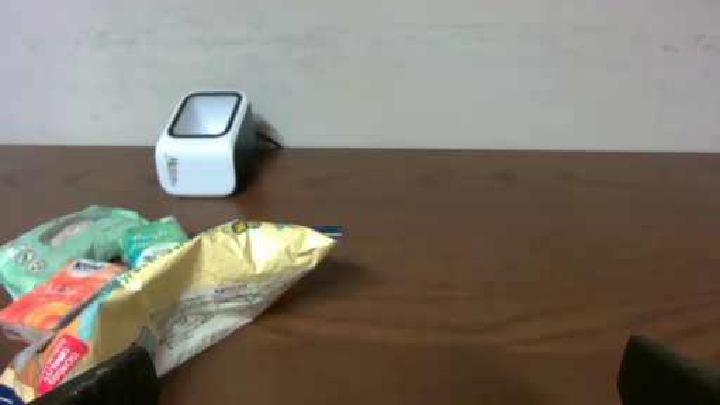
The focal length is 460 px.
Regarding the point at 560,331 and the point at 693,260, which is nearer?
the point at 560,331

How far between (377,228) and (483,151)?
22.4 cm

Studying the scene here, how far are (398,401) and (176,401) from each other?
0.139 m

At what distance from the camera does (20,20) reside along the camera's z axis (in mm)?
594

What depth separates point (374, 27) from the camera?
54.7 centimetres

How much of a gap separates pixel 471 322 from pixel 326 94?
1.211 feet

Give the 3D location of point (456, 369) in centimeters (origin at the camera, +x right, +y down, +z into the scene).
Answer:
(6.3, 10.9, 29.2)

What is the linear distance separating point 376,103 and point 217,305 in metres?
0.366

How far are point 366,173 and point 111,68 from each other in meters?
0.365

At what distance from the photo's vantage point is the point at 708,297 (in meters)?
0.335

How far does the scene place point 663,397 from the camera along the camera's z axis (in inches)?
3.03

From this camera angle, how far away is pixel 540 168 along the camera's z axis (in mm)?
541

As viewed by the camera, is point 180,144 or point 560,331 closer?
point 560,331

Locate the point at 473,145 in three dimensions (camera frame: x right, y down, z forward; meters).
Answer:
(0.150, -0.075, 0.601)

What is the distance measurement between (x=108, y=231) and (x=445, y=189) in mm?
334

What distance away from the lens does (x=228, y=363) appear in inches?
12.21

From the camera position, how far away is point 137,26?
580mm

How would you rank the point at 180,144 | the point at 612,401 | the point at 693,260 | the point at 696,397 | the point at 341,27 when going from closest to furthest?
the point at 696,397 < the point at 612,401 < the point at 693,260 < the point at 180,144 < the point at 341,27

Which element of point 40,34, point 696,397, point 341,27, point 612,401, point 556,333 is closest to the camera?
point 696,397

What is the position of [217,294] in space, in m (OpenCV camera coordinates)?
(-0.092, 0.060, 0.297)

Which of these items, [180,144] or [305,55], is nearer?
[180,144]

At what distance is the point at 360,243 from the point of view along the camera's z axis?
422 millimetres

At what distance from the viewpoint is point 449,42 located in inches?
21.43
